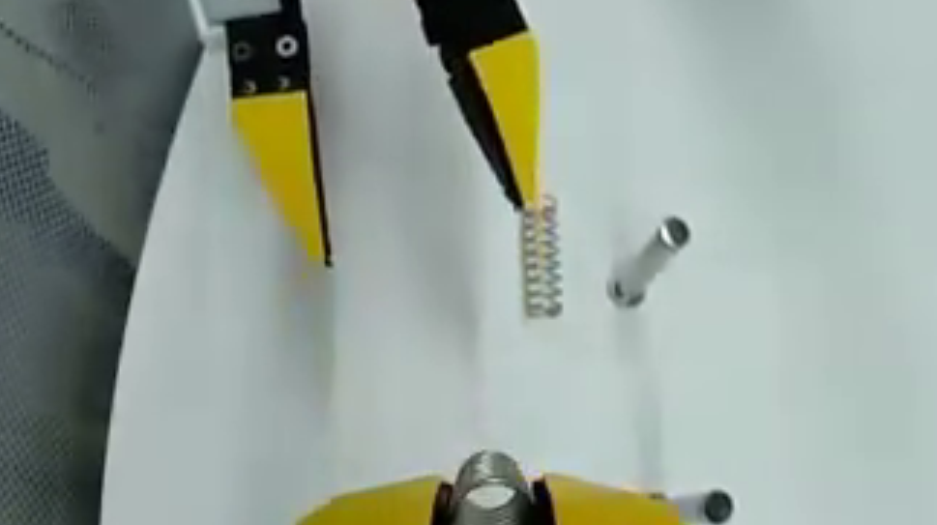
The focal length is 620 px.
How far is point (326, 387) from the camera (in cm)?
22.7
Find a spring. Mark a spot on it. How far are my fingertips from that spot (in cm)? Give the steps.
Where the fingertips would meet: at (488, 498), depth ~ 12.5 cm
Spring: at (541, 242), depth ~ 26.1 cm
Forward = object depth - fingertip depth = 26.1 - 12.5 = 13.6 cm
Right of the fingertips ~ 2.6 cm
Down from the fingertips ~ -5.1 cm
Distance = sqrt(forward**2 + right**2 + down**2) = sqrt(13.6**2 + 2.6**2 + (-5.1)**2) = 14.8 cm
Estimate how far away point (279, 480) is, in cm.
20.8
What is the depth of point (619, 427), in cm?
22.9
